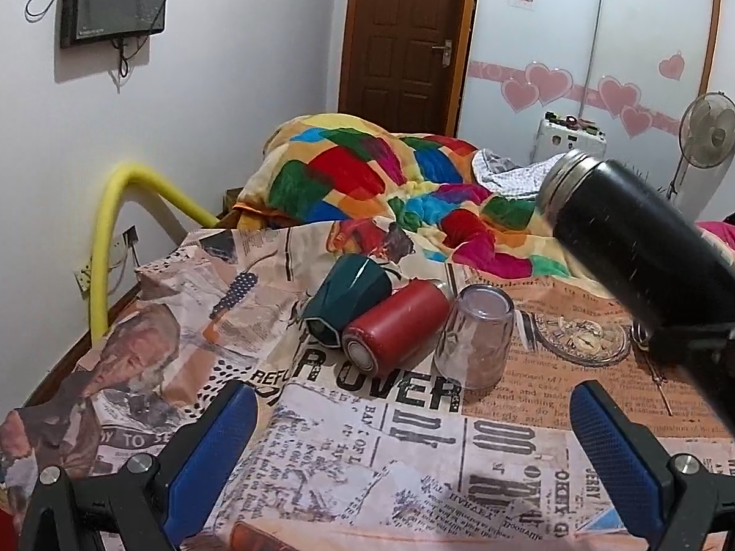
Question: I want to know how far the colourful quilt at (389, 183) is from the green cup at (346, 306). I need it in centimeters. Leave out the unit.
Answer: 55.8

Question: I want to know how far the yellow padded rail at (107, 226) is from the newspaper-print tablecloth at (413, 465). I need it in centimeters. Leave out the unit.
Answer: 118.0

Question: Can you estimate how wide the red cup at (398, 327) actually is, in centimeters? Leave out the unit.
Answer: 5.9

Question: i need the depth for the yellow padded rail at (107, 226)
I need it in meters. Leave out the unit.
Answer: 0.887

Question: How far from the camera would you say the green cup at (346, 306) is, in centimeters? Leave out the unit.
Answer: 36.9

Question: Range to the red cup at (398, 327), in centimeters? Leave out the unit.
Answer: 35.4

